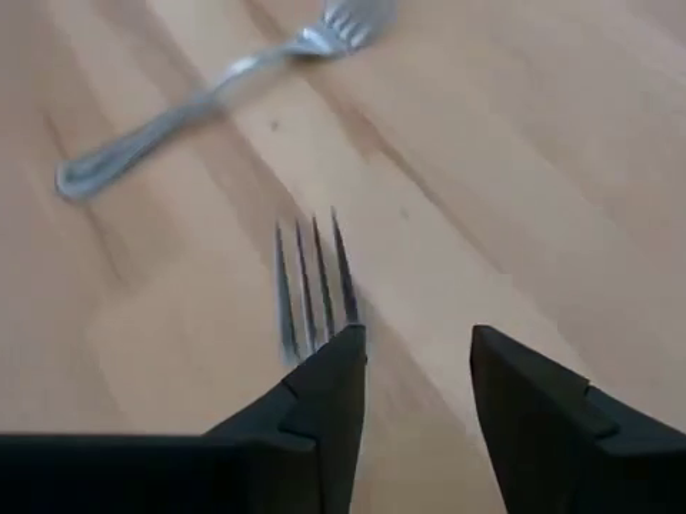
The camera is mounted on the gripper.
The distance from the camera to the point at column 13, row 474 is 4 cm.
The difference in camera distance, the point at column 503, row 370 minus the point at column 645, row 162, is -10 cm.
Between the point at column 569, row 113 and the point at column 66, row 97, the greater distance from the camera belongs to the point at column 66, row 97.
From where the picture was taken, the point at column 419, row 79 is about 21 cm away.
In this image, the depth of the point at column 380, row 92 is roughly 21 cm.
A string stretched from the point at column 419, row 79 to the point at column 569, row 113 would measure 7 cm.
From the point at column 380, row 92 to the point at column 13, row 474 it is 20 cm.
